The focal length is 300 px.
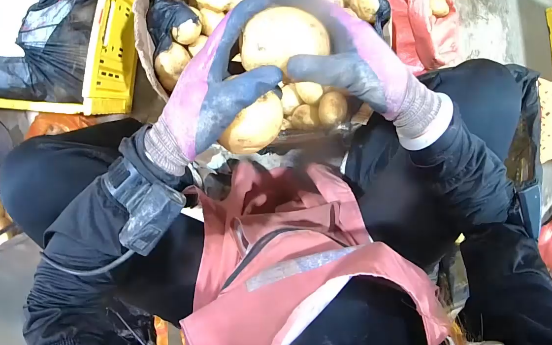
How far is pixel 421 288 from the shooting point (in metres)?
0.246

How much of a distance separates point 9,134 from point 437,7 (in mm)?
1323

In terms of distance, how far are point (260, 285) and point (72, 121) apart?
2.012 ft

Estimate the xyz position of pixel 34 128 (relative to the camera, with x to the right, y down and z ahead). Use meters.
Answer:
(-0.627, -0.103, 0.598)

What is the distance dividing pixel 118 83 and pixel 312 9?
0.566 metres

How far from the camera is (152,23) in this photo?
0.489 metres

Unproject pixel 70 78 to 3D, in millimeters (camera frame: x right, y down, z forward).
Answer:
(-435, -195, 512)

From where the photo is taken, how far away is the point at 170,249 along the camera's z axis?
382 mm

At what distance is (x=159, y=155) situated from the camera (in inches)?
10.35

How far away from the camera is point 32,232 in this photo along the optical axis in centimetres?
27.1

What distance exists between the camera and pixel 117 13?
546 mm

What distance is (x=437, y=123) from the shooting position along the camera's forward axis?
265 mm

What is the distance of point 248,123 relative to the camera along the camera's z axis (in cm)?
27.7

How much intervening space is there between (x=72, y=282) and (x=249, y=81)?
26.4 centimetres

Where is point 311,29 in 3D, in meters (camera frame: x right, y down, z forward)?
(0.034, -0.129, 0.253)

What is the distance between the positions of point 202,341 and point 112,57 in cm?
62.4

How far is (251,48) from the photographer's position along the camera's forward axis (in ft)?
0.828
